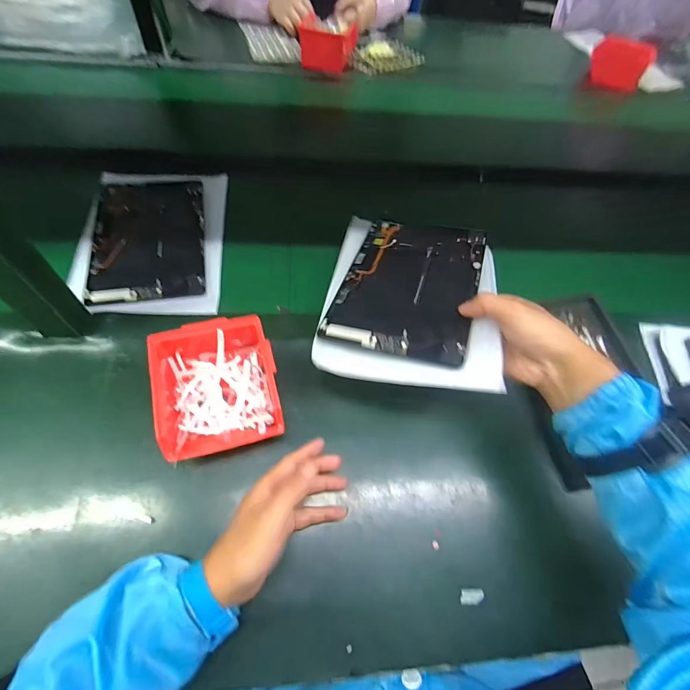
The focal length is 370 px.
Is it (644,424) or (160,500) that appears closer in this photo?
(644,424)

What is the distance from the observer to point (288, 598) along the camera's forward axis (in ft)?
1.211

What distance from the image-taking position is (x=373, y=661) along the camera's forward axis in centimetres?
34.7

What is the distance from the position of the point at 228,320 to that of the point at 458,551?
35.7cm

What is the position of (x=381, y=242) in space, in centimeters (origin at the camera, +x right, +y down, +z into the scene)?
(4.9, -13.8, 50.0)

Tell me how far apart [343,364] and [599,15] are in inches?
62.69

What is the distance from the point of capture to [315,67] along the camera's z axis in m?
0.829

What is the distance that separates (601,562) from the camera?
16.59 inches

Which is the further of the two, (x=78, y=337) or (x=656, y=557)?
(x=78, y=337)

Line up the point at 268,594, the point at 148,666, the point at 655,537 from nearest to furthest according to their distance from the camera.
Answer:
the point at 148,666 → the point at 655,537 → the point at 268,594

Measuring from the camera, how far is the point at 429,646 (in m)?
0.353

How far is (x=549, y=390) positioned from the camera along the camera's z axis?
368 millimetres

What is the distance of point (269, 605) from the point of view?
36.5 cm

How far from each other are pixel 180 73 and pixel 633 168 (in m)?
1.575

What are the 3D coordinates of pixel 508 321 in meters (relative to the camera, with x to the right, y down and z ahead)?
(0.161, -0.023, 0.365)

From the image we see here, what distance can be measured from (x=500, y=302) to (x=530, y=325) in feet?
0.116

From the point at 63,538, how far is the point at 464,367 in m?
0.426

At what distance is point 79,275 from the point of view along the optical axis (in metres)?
0.499

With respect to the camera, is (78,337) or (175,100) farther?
(175,100)

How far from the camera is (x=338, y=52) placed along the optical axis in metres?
0.803

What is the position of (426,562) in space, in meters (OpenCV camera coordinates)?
(0.085, 0.227, 0.386)

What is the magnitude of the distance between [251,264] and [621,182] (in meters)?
1.460

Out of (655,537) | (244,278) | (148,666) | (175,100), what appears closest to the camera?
(148,666)
